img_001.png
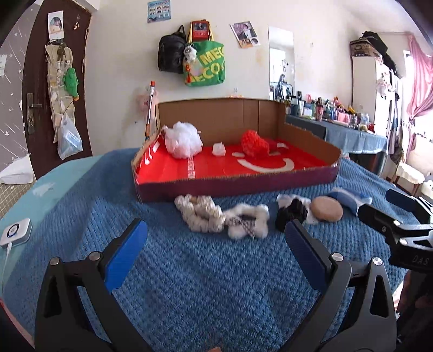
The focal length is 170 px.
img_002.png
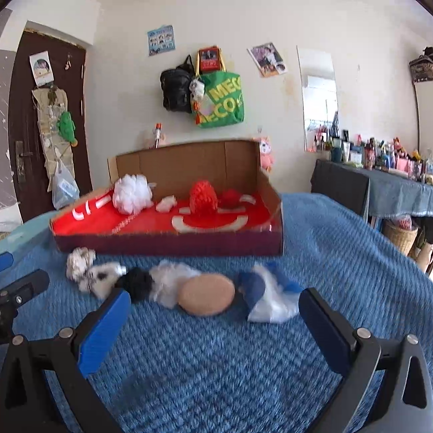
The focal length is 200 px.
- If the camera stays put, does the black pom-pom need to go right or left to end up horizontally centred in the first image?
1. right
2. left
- 2
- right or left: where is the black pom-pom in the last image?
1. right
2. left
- 2
